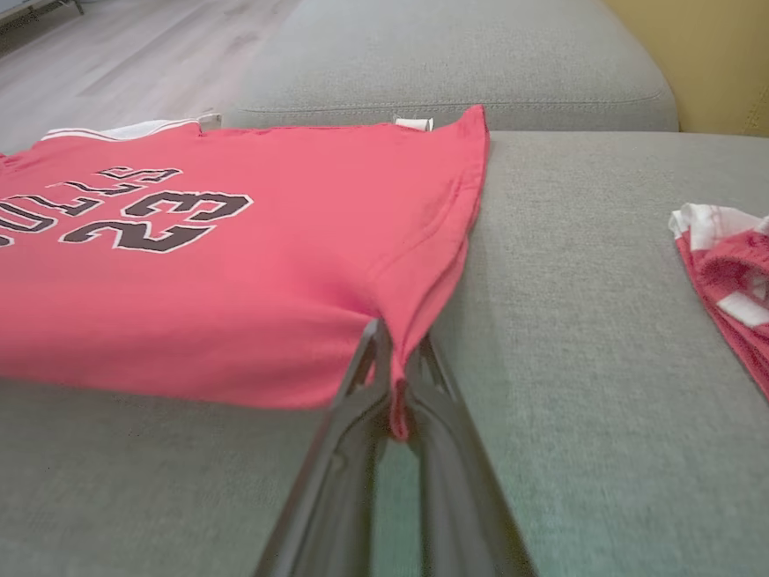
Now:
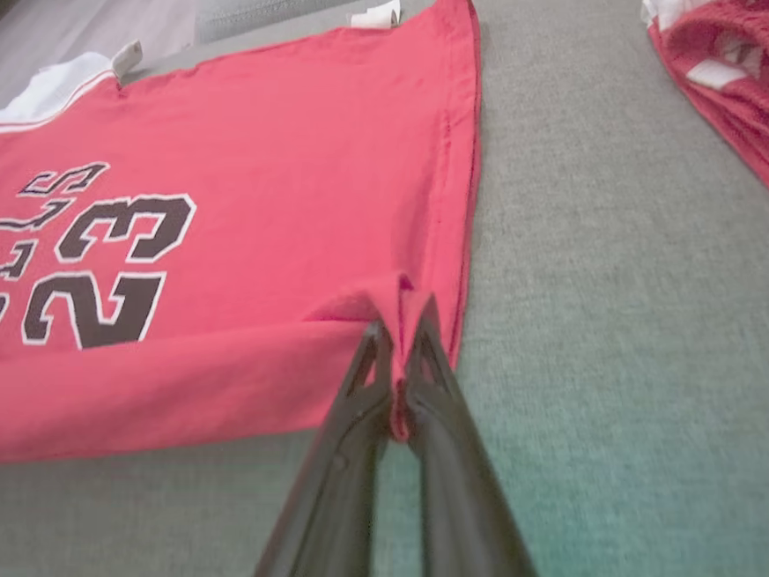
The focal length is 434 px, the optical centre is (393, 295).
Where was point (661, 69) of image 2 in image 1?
[689, 286]
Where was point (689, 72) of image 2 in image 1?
[720, 301]
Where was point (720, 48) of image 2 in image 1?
[749, 282]
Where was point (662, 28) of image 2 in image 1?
[694, 248]
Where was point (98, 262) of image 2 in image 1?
moved
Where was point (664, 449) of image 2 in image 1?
out of view
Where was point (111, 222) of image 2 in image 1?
moved
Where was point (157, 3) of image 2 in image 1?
[188, 63]
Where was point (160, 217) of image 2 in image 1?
moved
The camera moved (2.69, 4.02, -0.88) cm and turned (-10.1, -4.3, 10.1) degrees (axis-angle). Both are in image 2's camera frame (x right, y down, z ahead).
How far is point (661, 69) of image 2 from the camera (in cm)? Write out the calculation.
In image 1: (689, 286)
Lens distortion: small
Without the rotation = (689, 286) rotated by (10.1, 4.3, -10.1) degrees = (736, 146)
Parallax in y = 146 - 69 = 77 px
Pixels from centre = 146 - 295 = -149 px
Depth = (focal length · move down - pixels from centre · move ahead) / parallax = (434 · 4.02 - (-149) · (-0.88)) / 77 = (1744.68 - 131.12) / 77 = 1613.56 / 77 = 21.0 cm
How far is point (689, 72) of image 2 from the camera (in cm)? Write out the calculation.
In image 1: (720, 301)
Lens distortion: small
Without the rotation = (720, 301) rotated by (10.1, 4.3, -10.1) degrees = (772, 156)
Parallax in y = 156 - 72 = 84 px
Pixels from centre = 156 - 295 = -139 px
Depth = (focal length · move down - pixels from centre · move ahead) / parallax = (434 · 4.02 - (-139) · (-0.88)) / 84 = (1744.68 - 122.32) / 84 = 1622.36 / 84 = 19.3 cm
